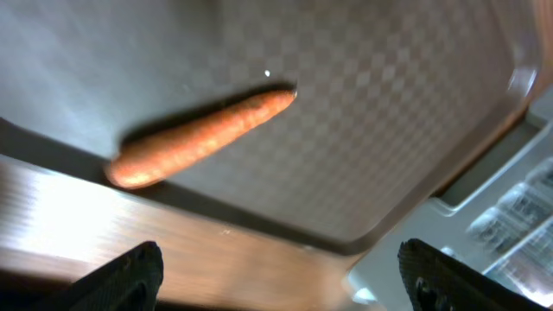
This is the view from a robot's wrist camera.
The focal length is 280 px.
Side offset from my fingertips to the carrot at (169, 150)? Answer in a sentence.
It comes to 68 millimetres to the left.
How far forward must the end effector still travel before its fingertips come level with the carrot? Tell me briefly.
89 millimetres along the approach axis.
